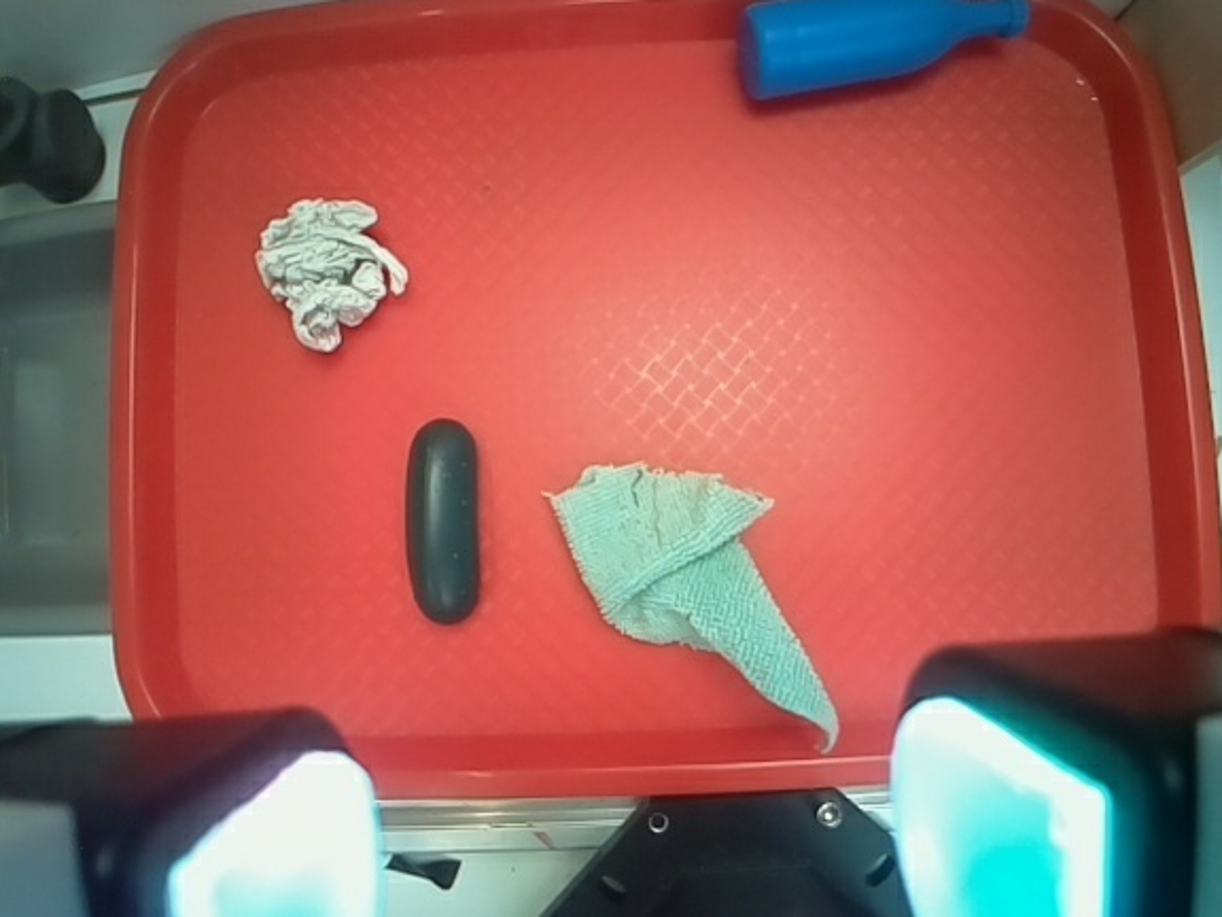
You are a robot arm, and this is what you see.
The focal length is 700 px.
Q1. Does the white paper measure less than 2 centimetres from side to side? Answer yes or no.
A1. no

Q2. What's the range from the camera to the blue bottle? [cm]
A2. 27

Q3. How much is the distance from the light blue-green folded cloth at (x=688, y=574) to the white paper at (x=327, y=272)? [cm]
A3. 19

